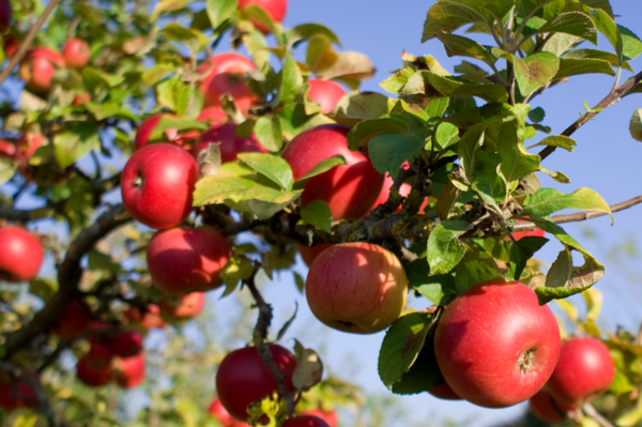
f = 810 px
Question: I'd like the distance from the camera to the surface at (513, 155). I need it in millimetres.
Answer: About 468 mm.

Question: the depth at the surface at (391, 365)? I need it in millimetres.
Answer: It's about 509 mm away.

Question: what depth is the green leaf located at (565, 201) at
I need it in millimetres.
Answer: The depth is 461 mm.

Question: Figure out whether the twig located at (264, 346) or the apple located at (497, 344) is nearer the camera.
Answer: The apple, I think.

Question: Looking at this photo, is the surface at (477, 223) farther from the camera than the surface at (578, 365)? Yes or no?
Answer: No.

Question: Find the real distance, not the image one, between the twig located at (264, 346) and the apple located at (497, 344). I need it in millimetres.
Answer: Close to 197 mm.

